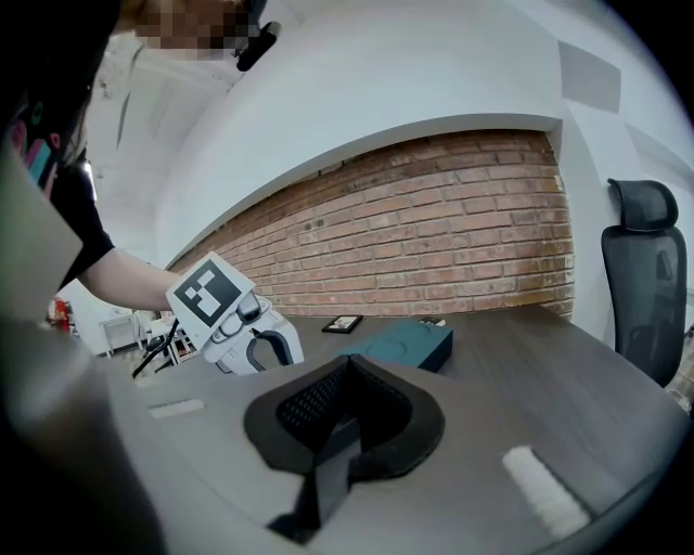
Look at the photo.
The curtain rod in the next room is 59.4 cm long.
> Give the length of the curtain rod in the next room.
59.4 cm
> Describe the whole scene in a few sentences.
The wide-angle view looks over a dark grey table in a white-walled room with a section of exposed red brick. A teal box and a small dark flat item lie on the table, and a person in black on the left reaches toward a white device bearing a square marker. A black mesh office chair with a headrest stands on the right.
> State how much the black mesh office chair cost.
The photo can't tell me the chair's price.
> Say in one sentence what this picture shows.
A fisheye view from a gripper shows a dark tabletop with a teal box on it, a person holding a white device with a black-and-white square marker, and a brick wall behind.
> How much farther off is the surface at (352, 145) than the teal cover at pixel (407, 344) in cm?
18.9 centimeters
